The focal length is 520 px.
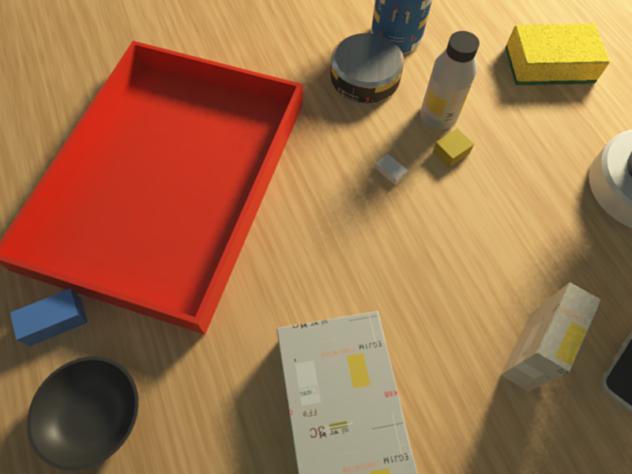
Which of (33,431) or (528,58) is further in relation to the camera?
(528,58)

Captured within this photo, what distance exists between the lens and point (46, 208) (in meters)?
0.532

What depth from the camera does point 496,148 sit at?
23.11 inches

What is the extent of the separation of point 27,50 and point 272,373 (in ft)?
1.670

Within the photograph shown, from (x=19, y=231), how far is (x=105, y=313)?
0.384ft

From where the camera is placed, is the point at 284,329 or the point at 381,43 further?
the point at 381,43

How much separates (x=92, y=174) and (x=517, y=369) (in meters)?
0.467

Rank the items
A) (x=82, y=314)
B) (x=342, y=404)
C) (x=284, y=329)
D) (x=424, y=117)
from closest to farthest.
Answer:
(x=342, y=404) → (x=284, y=329) → (x=82, y=314) → (x=424, y=117)

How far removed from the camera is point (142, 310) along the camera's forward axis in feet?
1.573

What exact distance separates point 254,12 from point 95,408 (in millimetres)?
511

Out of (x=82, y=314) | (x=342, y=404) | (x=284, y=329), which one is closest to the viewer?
(x=342, y=404)

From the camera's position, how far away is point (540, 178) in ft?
1.870

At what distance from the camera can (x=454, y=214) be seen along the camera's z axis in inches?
21.58

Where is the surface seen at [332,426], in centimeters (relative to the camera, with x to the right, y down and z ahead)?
(1.4, 15.2, 41.4)

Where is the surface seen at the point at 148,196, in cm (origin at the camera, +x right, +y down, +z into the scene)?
(-17.8, -4.3, 54.9)

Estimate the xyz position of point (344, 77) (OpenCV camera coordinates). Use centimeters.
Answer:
(3.3, -18.1, 58.7)

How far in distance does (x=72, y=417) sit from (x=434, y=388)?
32.0cm

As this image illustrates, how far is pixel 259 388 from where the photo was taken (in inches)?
18.34

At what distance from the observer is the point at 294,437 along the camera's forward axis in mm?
410

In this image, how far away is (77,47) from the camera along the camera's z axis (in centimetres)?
64.6

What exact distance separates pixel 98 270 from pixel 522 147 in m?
0.476

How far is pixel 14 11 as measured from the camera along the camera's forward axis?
67.3 cm
